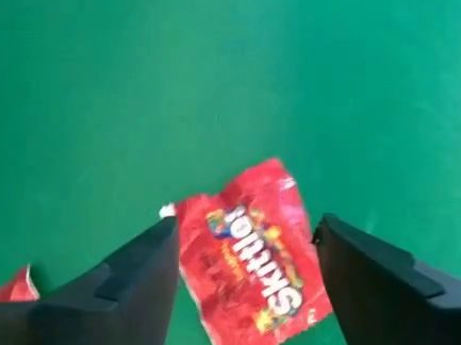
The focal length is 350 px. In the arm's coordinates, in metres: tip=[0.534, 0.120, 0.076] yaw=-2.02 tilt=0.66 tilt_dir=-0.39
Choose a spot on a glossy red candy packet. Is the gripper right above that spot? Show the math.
Glossy red candy packet: pixel (249, 265)
Spot straight below the gripper: (246, 246)
Error right in the image ≈ 0.001 m
Error up in the image ≈ -0.009 m
Image right, in the arm's axes = (cos(yaw), sin(yaw)) = (cos(-2.02), sin(-2.02)) = (-0.434, -0.901)
Image up, in the arm's axes = (-sin(yaw), cos(yaw)) = (0.901, -0.434)
Move = error right × image right + error up × image up = 0.001 × (-0.434, -0.901) + (-0.009) × (0.901, -0.434) = (-0.009, 0.003) m
New position = tip + move = (0.534, 0.120) + (-0.009, 0.003) = (0.525, 0.123) m
Length of the move = √((-0.009)² + 0.003²) = 0.009 m
Lined up (within 0.02 m)? 0.009 < 0.02, so yes
